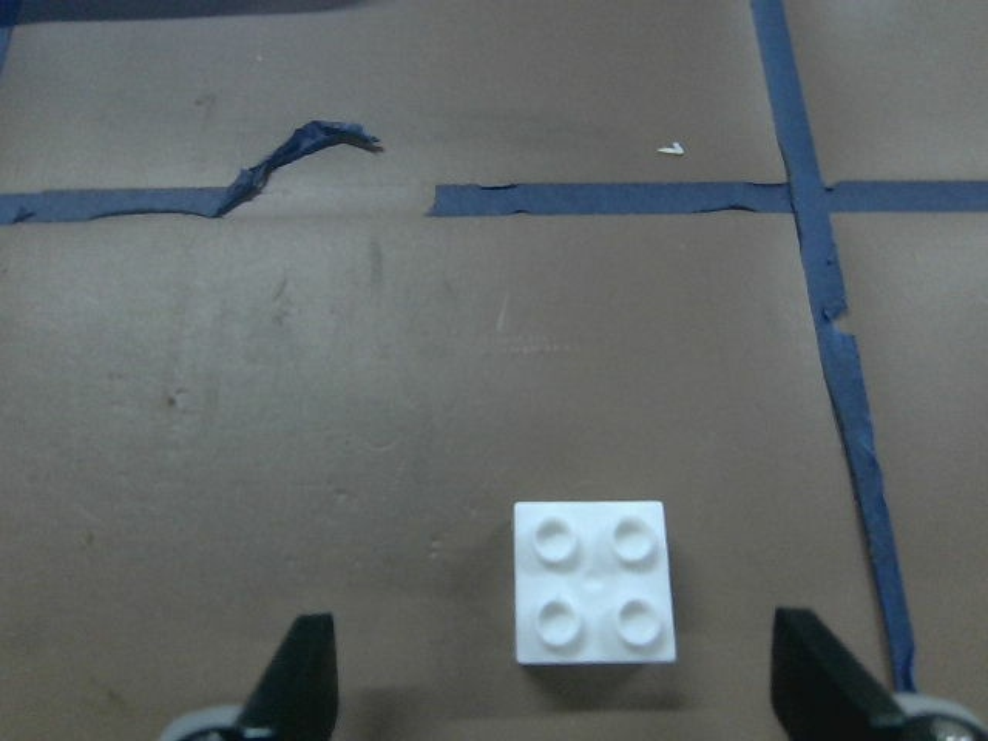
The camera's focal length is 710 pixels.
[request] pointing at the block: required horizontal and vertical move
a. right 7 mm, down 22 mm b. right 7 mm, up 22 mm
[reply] b. right 7 mm, up 22 mm
